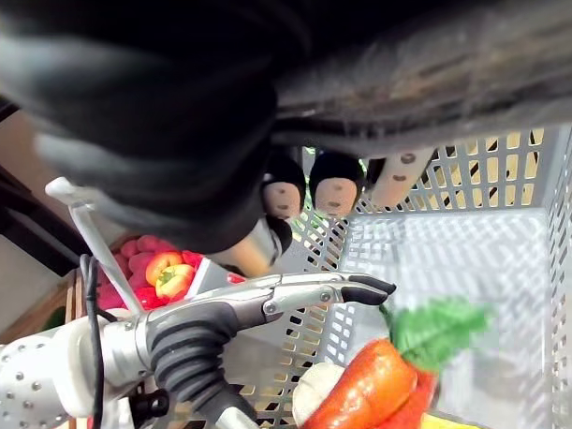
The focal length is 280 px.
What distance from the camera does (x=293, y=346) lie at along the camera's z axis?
0.305 m

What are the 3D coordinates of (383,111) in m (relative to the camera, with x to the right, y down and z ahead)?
(0.023, -0.024, 0.068)

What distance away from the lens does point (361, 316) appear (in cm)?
34.2

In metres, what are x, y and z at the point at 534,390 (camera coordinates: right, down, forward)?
(0.209, 0.148, 0.232)

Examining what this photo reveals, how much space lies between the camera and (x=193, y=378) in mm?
165

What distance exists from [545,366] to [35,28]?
359mm

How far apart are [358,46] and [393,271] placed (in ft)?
1.076

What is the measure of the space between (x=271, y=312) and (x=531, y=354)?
9.52 inches

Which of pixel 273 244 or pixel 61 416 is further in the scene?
pixel 61 416

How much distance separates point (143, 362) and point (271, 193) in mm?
158

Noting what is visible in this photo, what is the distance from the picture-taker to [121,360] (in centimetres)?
17.8

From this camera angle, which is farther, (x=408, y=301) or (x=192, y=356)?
(x=408, y=301)

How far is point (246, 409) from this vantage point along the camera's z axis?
0.548 feet

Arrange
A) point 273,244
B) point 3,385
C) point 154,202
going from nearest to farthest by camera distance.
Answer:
1. point 154,202
2. point 273,244
3. point 3,385

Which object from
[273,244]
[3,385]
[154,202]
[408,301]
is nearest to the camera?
[154,202]

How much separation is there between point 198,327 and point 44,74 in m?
0.162

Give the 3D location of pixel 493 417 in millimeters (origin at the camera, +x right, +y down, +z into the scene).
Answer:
(177, 173, 234)

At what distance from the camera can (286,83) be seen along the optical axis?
66mm

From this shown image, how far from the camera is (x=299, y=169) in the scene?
0.097 m

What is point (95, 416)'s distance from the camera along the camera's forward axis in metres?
0.167

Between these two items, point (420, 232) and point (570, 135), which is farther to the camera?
point (420, 232)

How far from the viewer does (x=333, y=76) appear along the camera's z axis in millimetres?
64

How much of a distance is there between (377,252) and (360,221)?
55 millimetres
